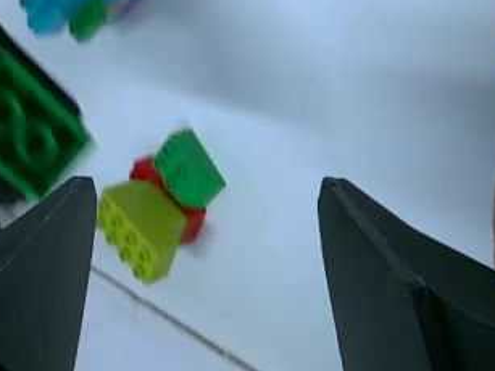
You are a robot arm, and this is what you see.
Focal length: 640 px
Comparing the real sizes of the yellow-green lego at pixel (139, 220) and the green brick at pixel (7, 115), the larger is the yellow-green lego.
The yellow-green lego at pixel (139, 220) is placed, relative to the green brick at pixel (7, 115), to the right in this shot.
Toward the yellow-green lego at pixel (139, 220), the green brick at pixel (7, 115) must move in the image in this vertical direction: down.
Pushing the green brick at pixel (7, 115) to the yellow-green lego at pixel (139, 220) moves it, in depth from the camera, farther
